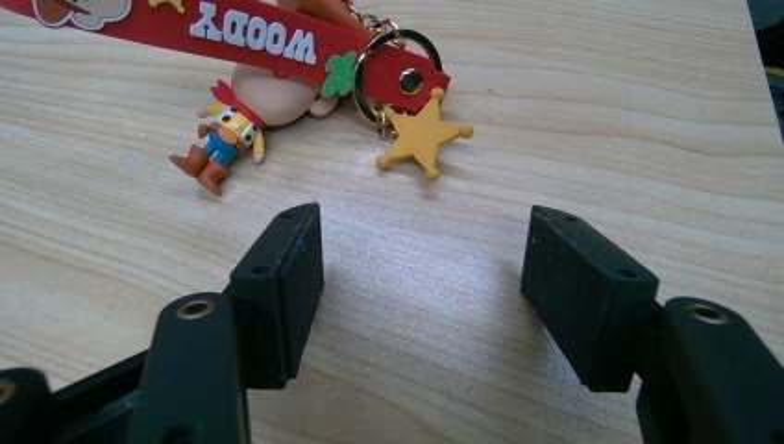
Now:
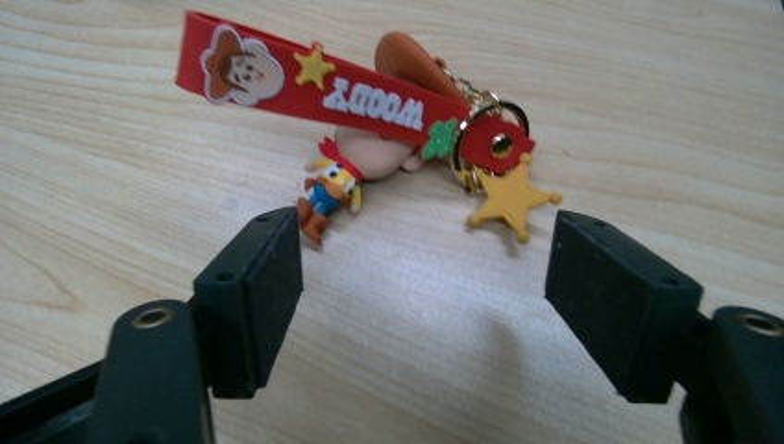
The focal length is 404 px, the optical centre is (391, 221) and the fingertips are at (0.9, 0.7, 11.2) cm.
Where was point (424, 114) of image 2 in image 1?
[317, 47]
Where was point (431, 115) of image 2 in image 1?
[326, 48]
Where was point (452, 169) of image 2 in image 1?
[358, 109]
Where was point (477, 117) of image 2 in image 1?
[376, 47]
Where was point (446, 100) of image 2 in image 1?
[341, 31]
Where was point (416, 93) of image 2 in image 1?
[304, 22]
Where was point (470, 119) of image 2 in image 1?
[367, 50]
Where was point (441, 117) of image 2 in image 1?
[337, 50]
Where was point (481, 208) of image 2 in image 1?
[390, 148]
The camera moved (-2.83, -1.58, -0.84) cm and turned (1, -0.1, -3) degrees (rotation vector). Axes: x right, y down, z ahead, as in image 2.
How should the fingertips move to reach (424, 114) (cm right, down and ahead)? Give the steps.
Match in image 1: (317, 47)
Lens distortion: small
Without the rotation = (317, 47) rotated by (-1, 0.1, 3) degrees = (327, 52)
Parallax in x = 327 − 424 = -97 px
Pixels from centre = 327 − 391 = -64 px
Depth = (focal length × move right − pixels from centre × move ahead) ÷ parallax = (404 × (-2.83) − (-64) × (-0.84)) ÷ (-97) = (-1143.32 − 53.76) ÷ (-97) = -1197.08 ÷ (-97) = 12.3 cm
Right of the camera = (x − centre x) × depth ÷ focal length = (424 − 391) × 12.3 ÷ 404 = 1.0 cm
Down from the camera = (y − centre y) × depth ÷ focal length = (114 − 221) × 12.3 ÷ 404 = -3.3 cm
Offset = (right, down, depth) − fingertips = (1.0, -3.3, 12.3) − (0.9, 0.7, 11.2) = (0.1, -4.0, 1.1) cm
Between the fingers? no
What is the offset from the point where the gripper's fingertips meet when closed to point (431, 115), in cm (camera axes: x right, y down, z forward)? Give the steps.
Match in image 1: (326, 48)
Lens distortion: small
Without the rotation = (326, 48) rotated by (-1, 0.1, 3) degrees = (336, 53)
Parallax in x = 336 − 431 = -95 px
Pixels from centre = 336 − 391 = -55 px
Depth = (focal length × move right − pixels from centre × move ahead) ÷ parallax = (404 × (-2.83) − (-55) × (-0.84)) ÷ (-95) = (-1143.32 − 46.2) ÷ (-95) = -1189.52 ÷ (-95) = 12.5 cm
Right of the camera = (x − centre x) × depth ÷ focal length = (431 − 391) × 12.5 ÷ 404 = 1.2 cm
Down from the camera = (y − centre y) × depth ÷ focal length = (115 − 221) × 12.5 ÷ 404 = -3.3 cm
Offset = (right, down, depth) − fingertips = (1.2, -3.3, 12.5) − (0.9, 0.7, 11.2) = (0.3, -4.0, 1.3) cm
Between the fingers? no
